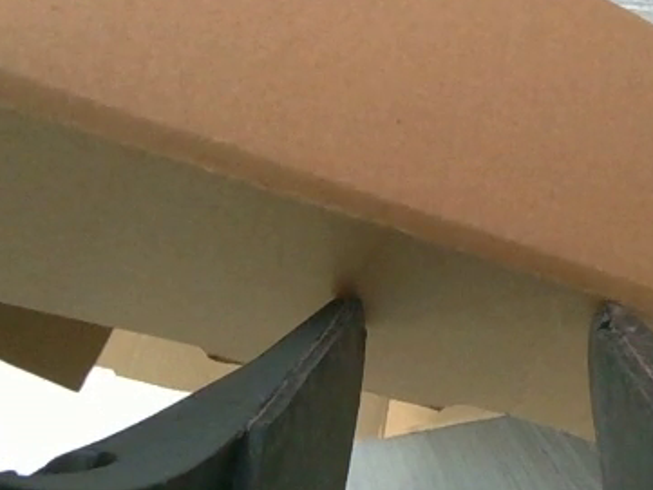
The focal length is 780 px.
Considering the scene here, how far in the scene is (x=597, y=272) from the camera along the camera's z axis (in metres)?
0.134

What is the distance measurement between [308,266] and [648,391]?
66 mm

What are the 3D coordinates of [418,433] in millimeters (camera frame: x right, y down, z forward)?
(42, 84, 350)

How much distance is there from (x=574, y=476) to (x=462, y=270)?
4.94 inches

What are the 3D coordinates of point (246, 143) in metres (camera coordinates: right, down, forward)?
(-0.011, -0.015, 0.120)

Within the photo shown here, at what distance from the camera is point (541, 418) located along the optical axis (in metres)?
0.191

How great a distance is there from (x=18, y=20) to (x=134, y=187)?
27 millimetres

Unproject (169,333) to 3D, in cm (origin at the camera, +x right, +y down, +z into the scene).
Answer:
(-3.2, 1.8, 17.4)

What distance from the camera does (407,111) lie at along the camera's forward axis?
0.432 feet

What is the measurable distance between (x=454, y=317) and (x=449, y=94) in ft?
0.141

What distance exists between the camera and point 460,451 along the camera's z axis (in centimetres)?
30.5

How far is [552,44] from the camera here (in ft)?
0.484

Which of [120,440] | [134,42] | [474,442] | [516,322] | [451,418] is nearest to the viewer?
[120,440]

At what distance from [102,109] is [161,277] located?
1.73 inches

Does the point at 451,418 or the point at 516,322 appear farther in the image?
the point at 451,418

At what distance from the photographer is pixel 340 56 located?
0.429ft

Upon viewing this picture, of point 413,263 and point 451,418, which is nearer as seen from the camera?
point 413,263

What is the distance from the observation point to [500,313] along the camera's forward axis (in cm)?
14.5

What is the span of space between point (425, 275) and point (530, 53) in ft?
0.157

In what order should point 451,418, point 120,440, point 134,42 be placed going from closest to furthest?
point 120,440
point 134,42
point 451,418

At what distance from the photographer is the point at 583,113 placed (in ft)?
0.474

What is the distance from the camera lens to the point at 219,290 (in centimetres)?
15.2

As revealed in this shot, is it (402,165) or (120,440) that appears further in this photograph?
(402,165)
